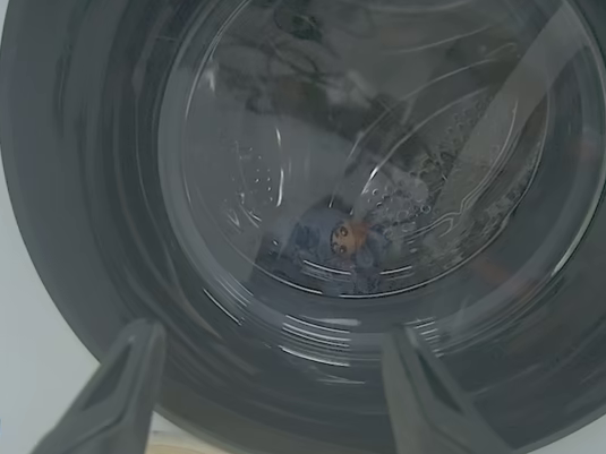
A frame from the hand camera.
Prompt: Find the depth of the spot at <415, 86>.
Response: around 405 millimeters

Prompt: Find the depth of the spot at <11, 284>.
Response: around 445 millimeters

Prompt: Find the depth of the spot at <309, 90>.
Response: around 410 millimeters

